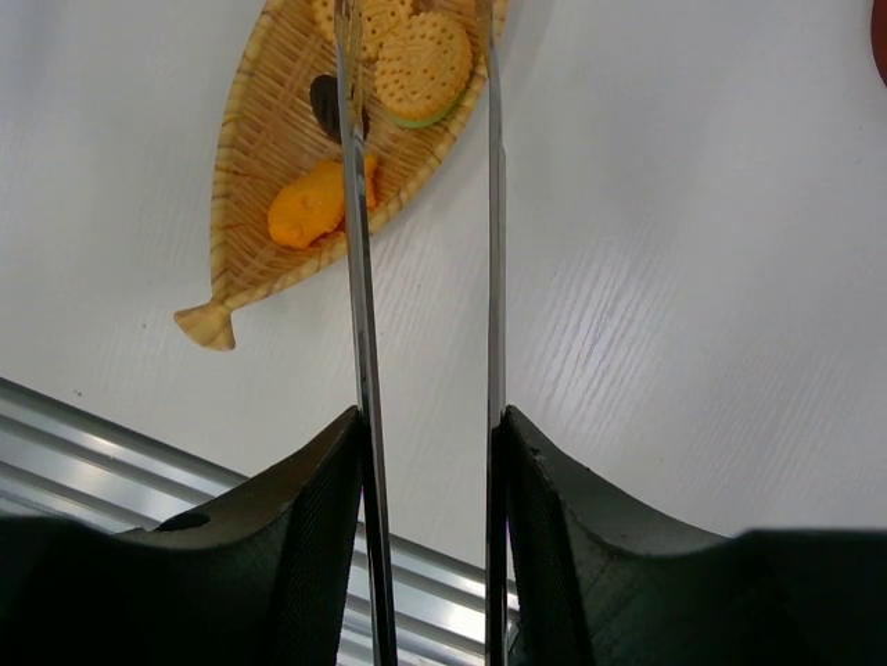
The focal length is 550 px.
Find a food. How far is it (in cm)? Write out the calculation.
Pixel: (423, 68)
Edge pixels: (385, 106), (465, 31)
Size in pixels = √((465 − 385)² + (106 − 31)²) = 110 px
True size ≈ 4.7 cm
Depth = focal length × true size / size in pixels = 550 × 4.7 / 110 = 23.5 cm
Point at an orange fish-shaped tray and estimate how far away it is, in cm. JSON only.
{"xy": [272, 142], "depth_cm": 27.3}
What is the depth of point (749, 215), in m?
0.281
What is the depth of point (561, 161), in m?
0.281
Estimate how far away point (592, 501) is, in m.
0.084
